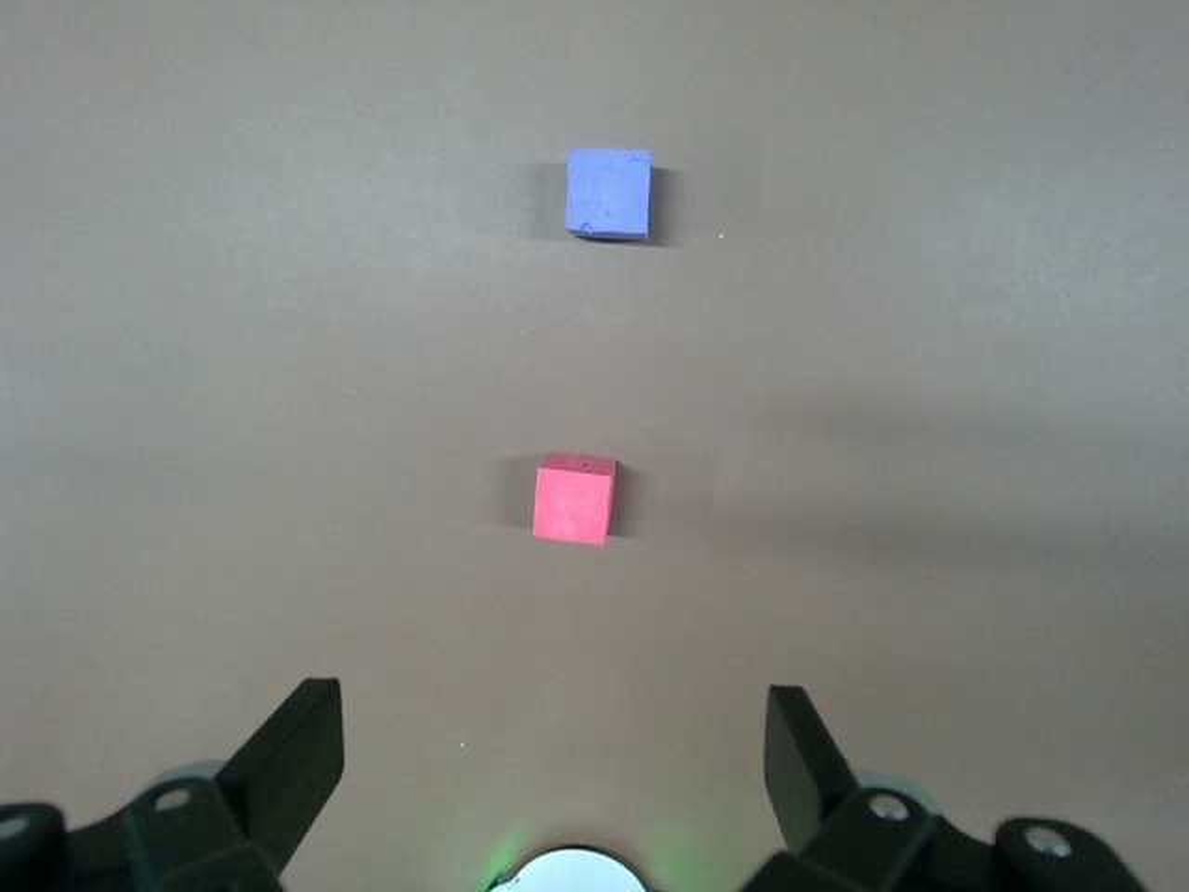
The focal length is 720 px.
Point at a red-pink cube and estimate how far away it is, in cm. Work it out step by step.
Pixel: (576, 498)
Edge pixels: (568, 542), (579, 453)
Size in pixels = √((579 - 568)² + (542 - 453)²) = 90 px
Actual size ≈ 7.6 cm
Distance from the camera = focal length · actual size / size in pixels = 720 · 7.6 / 90 = 60.8 cm
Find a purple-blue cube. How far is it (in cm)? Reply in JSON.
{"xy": [610, 194], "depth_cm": 53.0}
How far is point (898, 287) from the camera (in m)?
0.583
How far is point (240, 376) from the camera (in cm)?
63.7
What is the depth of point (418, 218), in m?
0.598
